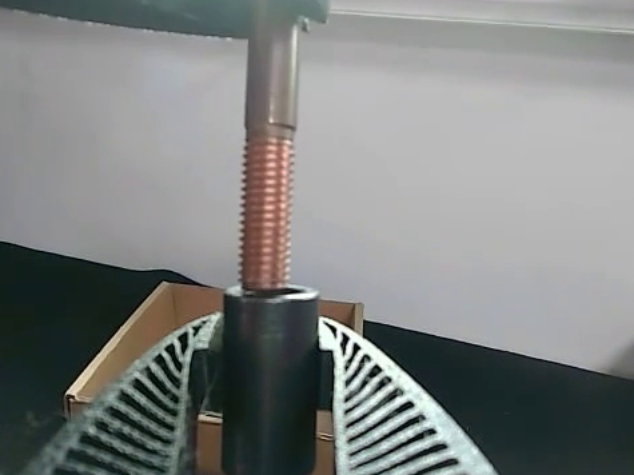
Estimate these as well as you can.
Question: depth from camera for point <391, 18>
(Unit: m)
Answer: 0.450

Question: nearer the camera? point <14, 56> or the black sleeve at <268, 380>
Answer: black sleeve at <268, 380>

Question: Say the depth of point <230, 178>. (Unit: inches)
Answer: 21.0

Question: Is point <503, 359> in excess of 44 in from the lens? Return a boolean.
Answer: false

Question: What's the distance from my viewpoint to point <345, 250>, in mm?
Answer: 515

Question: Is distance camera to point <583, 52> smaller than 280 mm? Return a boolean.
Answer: false

